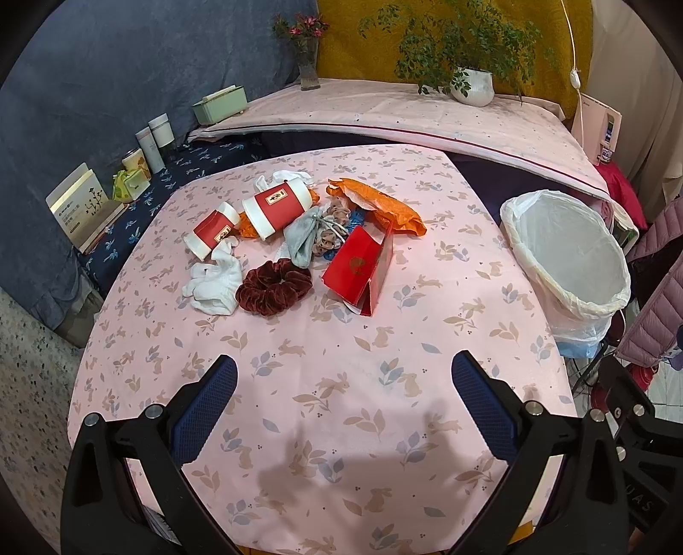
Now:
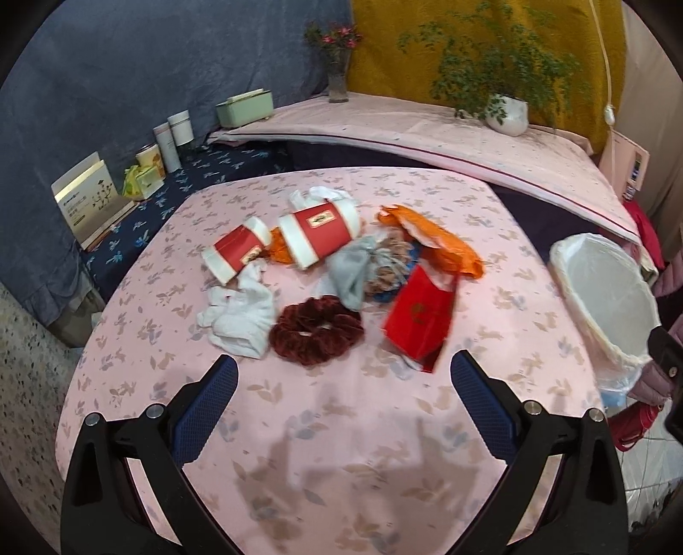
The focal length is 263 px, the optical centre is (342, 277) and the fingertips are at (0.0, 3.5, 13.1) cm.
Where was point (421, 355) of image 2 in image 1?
[359, 301]
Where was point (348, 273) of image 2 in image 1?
[296, 238]
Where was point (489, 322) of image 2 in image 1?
[429, 272]
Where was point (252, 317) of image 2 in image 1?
[223, 281]
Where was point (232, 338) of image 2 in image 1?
[208, 300]
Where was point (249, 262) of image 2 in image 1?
[221, 240]
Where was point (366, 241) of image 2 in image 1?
[313, 211]
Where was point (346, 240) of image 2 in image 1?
[300, 212]
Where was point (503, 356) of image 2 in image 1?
[442, 301]
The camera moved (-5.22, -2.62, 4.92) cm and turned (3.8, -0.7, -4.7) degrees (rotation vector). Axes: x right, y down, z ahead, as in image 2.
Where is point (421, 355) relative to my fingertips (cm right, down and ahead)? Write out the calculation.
Same point in image 1: (359, 301)
Lens distortion: too large to triangulate
Depth ≈ 21.5 cm
Right of the camera ≈ 6.9 cm
Down from the camera ≈ 6.8 cm
From the fingertips = (right, down, depth) - fingertips = (6.9, 6.8, 21.5) - (0.0, 3.5, 13.1) = (6.9, 3.3, 8.4) cm
Is that point where the fingertips would close? no
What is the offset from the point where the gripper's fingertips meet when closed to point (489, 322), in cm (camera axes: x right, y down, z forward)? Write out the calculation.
Same point in image 1: (429, 272)
Lens distortion: too large to triangulate
Depth ≈ 24.5 cm
Right of the camera ≈ 15.6 cm
Down from the camera ≈ 4.8 cm
From the fingertips = (right, down, depth) - fingertips = (15.6, 4.8, 24.5) - (0.0, 3.5, 13.1) = (15.6, 1.3, 11.4) cm
Is that point where the fingertips would close? no
